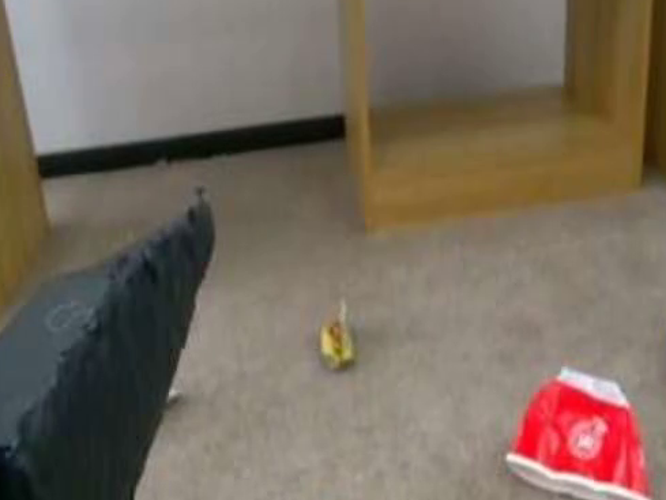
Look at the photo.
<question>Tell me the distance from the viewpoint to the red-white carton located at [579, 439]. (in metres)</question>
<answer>Around 0.706 m.</answer>
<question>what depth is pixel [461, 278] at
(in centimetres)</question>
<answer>I'd say 108.9 cm.</answer>
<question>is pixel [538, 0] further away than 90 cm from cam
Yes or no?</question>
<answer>yes</answer>
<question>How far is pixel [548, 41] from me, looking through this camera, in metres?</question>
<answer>Estimated at 1.641 m.</answer>
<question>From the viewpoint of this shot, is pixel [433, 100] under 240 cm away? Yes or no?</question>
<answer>yes</answer>
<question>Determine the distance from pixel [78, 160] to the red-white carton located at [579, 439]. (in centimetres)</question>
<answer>Approximately 133.6 cm.</answer>
